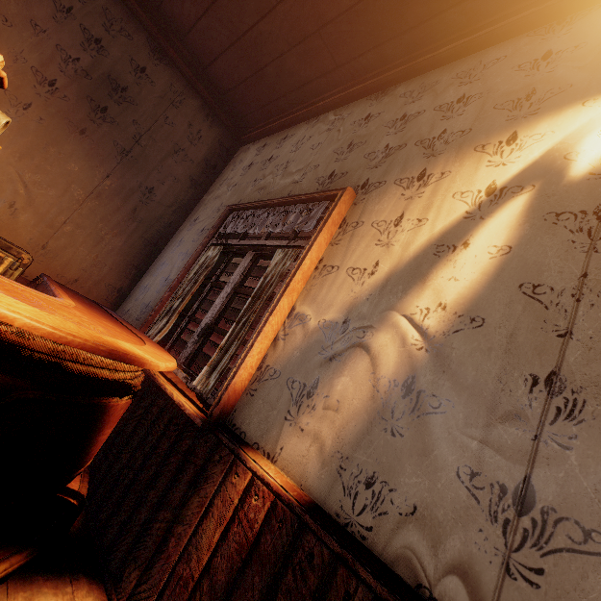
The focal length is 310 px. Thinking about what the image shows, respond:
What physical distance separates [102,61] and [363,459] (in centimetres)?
434

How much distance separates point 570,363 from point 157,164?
415 cm

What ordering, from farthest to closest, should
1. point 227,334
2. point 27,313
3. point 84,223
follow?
point 84,223 → point 227,334 → point 27,313

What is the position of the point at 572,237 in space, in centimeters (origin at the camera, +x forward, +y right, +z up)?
(110, 98, 23)

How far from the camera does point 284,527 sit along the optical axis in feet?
3.60

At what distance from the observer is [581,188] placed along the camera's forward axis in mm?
1178

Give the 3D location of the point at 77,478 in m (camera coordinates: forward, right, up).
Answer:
(1.81, -1.31, -1.05)

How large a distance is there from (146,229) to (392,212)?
10.2 ft

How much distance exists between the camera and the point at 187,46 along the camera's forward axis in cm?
356

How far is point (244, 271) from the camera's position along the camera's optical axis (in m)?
2.39

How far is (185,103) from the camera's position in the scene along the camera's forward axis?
378cm

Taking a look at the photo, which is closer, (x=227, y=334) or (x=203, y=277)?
(x=227, y=334)

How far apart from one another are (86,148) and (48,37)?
3.15 ft

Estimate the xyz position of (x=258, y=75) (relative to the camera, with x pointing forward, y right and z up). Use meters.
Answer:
(3.42, -0.47, 2.51)

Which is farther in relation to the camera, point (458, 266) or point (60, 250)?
point (60, 250)

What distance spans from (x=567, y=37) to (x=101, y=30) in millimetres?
4017

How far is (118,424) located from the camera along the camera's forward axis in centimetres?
213

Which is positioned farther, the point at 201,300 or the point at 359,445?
the point at 201,300

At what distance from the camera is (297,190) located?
8.45 ft

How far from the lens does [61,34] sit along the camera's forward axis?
2.95m

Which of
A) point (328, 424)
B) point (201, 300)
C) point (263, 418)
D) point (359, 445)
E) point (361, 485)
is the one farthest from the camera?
point (201, 300)

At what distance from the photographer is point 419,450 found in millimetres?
1017

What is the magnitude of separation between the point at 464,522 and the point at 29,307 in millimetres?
1455
